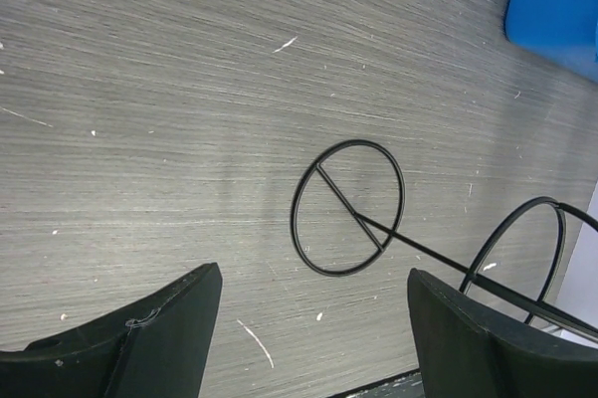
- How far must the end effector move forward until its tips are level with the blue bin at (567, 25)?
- Still 12.3 in.
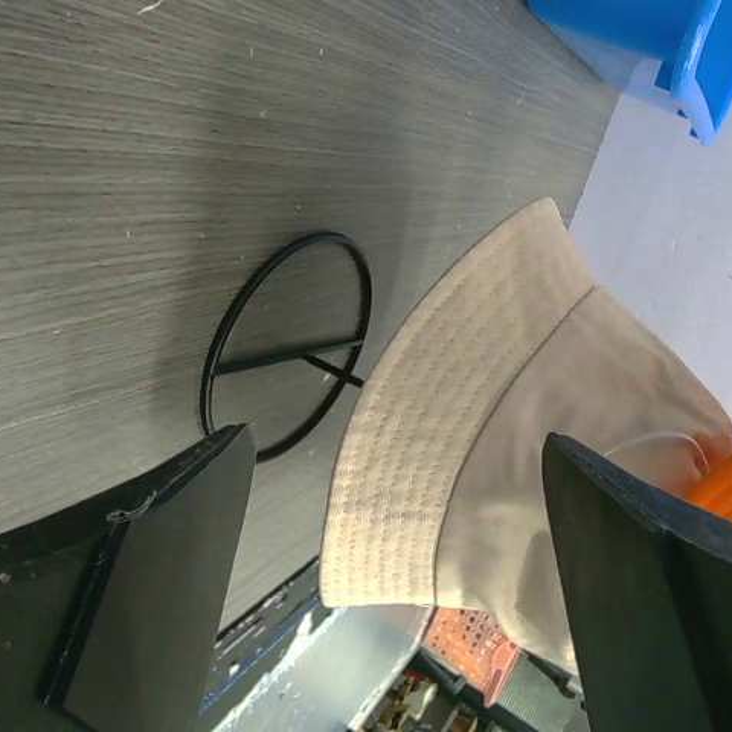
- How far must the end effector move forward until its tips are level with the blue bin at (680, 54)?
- Still 10.7 in.
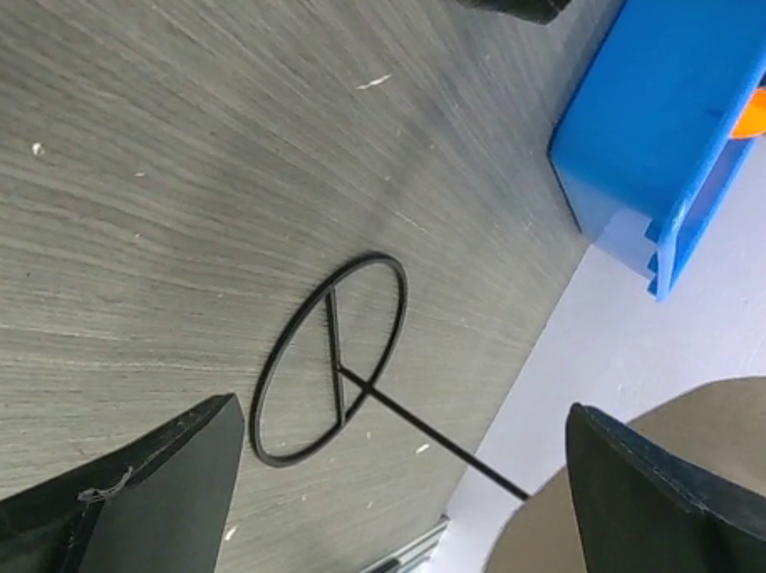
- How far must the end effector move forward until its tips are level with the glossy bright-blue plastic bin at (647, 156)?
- Still 13.3 in.
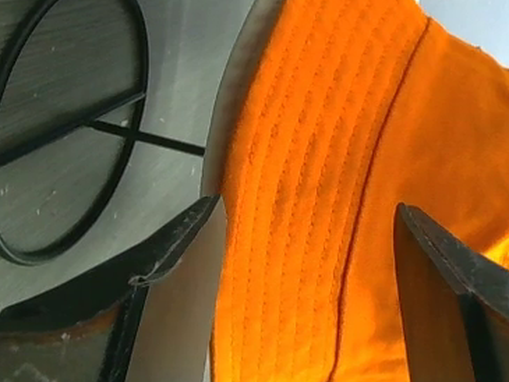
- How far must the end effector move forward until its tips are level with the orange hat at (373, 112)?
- Still 2.0 in.
